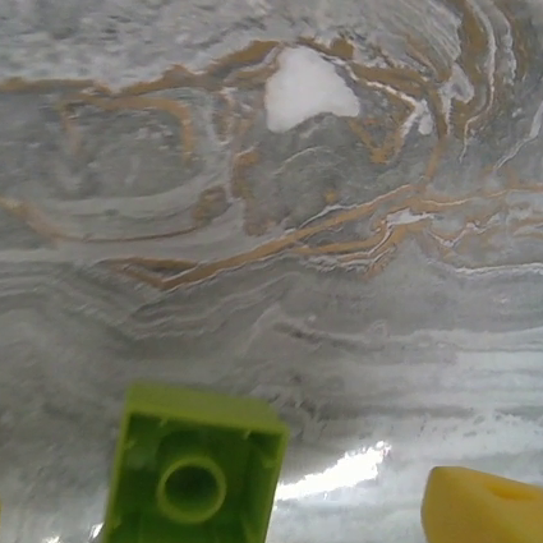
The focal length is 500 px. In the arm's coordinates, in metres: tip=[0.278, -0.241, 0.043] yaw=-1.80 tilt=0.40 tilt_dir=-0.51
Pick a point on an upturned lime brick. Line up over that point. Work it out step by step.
Upturned lime brick: pixel (191, 482)
Spot straight below the gripper: (205, 483)
Gap right in the picture ≈ -0.001 m
Gap up in the picture ≈ -0.002 m
Picture right, in the arm's axes = (cos(yaw), sin(yaw)) = (cos(-1.80), sin(-1.80)) = (-0.227, -0.974)
Picture up, in the arm's axes = (-sin(yaw), cos(yaw)) = (0.974, -0.227)
Move = gap right * picture right + gap up * picture up = -0.001 * (-0.227, -0.974) + (-0.002) * (0.974, -0.227) = (-0.002, 0.001) m
Target = tip + move = (0.278, -0.241) + (-0.002, 0.001) = (0.276, -0.240) m
Length of the move = sqrt((-0.002)^2 + 0.001^2) = 0.002 m
Lined up before moving (within 0.02 m)? 0.002 < 0.02, so yes
